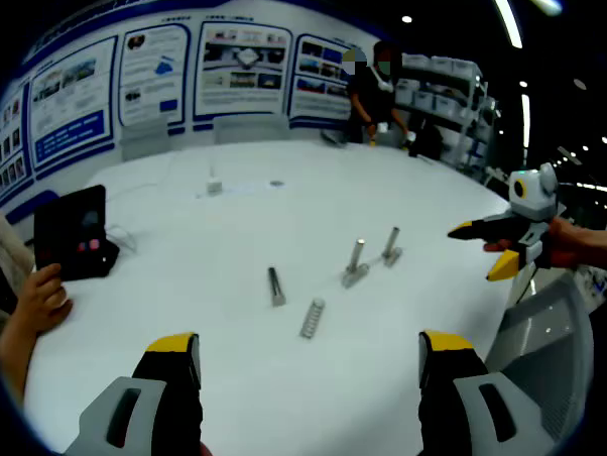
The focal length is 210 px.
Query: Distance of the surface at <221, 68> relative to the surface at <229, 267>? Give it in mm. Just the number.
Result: 2078
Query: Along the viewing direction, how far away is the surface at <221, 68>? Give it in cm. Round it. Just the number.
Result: 149
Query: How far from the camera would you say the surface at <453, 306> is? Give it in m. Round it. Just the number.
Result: 0.26
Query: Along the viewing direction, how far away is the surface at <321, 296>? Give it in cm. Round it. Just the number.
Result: 27
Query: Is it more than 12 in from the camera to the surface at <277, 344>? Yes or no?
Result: No
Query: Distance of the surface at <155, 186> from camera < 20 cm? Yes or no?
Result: No
